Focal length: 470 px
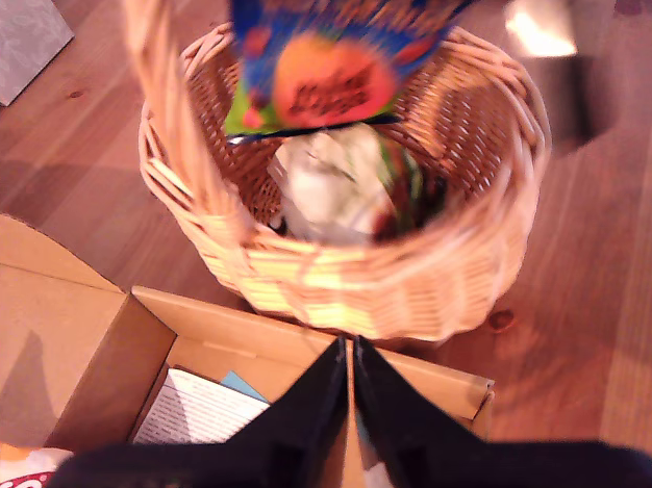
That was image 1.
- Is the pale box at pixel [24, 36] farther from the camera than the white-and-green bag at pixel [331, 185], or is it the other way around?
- the pale box
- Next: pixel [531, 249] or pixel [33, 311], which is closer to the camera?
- pixel [33, 311]
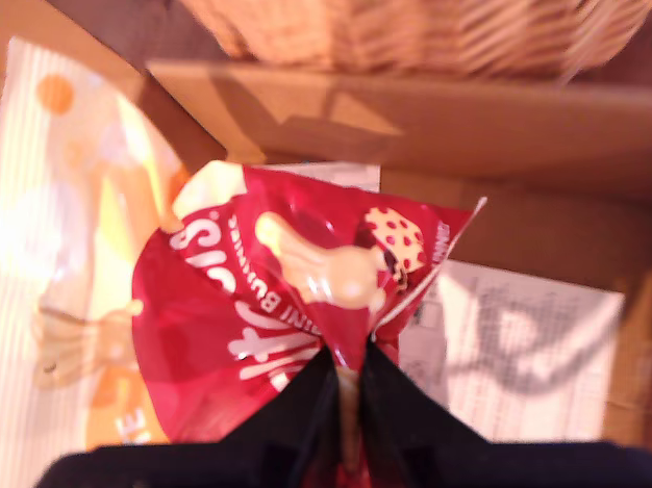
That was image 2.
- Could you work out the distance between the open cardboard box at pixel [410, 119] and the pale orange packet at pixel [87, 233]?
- 113 mm
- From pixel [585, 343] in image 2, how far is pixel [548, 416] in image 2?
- 30 mm
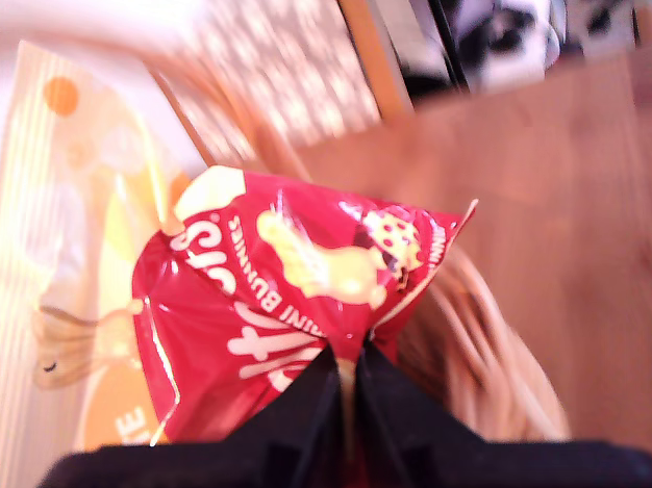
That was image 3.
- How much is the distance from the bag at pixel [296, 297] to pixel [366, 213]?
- 32 mm
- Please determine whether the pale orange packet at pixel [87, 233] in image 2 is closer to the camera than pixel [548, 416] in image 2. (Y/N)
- Y
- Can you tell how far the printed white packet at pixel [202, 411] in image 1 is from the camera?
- 290 mm
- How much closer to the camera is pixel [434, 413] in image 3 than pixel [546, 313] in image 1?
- 207 mm
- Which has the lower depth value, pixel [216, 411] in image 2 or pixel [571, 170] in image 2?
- pixel [216, 411] in image 2
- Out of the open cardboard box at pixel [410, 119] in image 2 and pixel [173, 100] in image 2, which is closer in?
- the open cardboard box at pixel [410, 119] in image 2
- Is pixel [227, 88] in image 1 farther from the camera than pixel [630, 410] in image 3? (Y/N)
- Y
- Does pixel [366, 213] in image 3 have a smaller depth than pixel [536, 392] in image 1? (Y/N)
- Y
